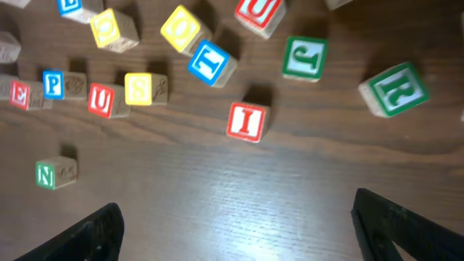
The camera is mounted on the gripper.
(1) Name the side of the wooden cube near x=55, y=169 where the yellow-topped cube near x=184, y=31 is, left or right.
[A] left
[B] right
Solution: B
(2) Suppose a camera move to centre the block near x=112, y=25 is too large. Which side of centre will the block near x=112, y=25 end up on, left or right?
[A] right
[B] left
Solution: A
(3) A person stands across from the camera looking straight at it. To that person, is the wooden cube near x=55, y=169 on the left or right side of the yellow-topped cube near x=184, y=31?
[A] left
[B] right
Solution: B
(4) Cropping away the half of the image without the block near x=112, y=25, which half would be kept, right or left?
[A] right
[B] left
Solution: B
